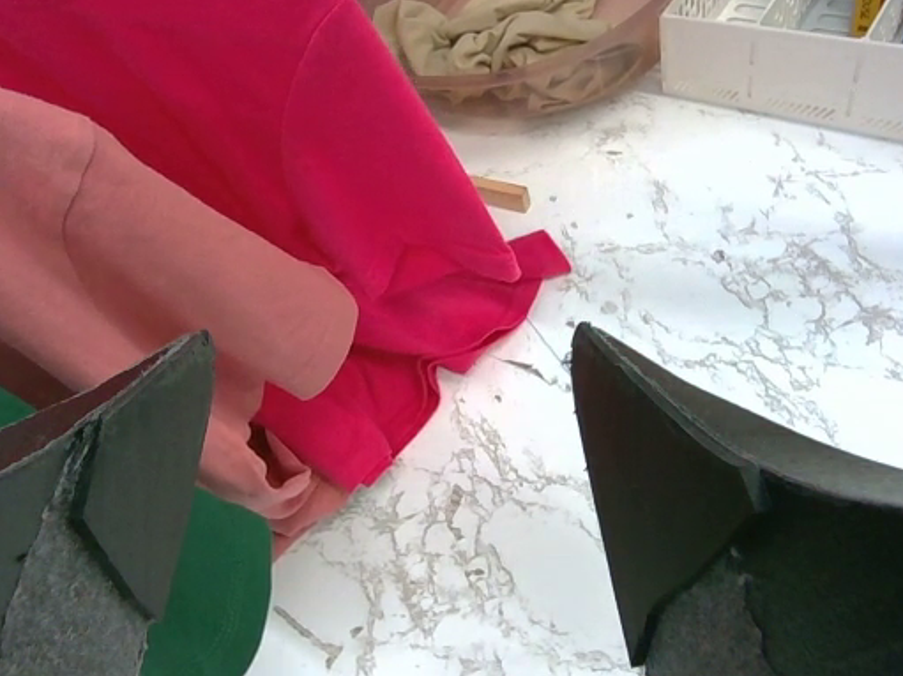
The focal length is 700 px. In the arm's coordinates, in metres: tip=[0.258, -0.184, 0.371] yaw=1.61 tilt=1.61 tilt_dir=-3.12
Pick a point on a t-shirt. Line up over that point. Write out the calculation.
T-shirt: pixel (144, 15)
Spot straight below the gripper: below the image
Error right in the image ≈ -0.149 m
Error up in the image ≈ 0.261 m
Image right, in the arm's axes = (cos(yaw), sin(yaw)) = (cos(1.61), sin(1.61)) = (-0.039, 0.999)
Image up, in the arm's axes = (-sin(yaw), cos(yaw)) = (-0.999, -0.039)
Move = error right × image right + error up × image up = -0.149 × (-0.039, 0.999) + 0.261 × (-0.999, -0.039) = (-0.255, -0.159) m
Target = tip + move = (0.258, -0.184) + (-0.255, -0.159) = (0.003, -0.343) m
Length of the move = √((-0.255)² + (-0.159)²) = 0.301 m
Lined up to begin with (within 0.02 m)? 0.301 ≥ 0.02, so no
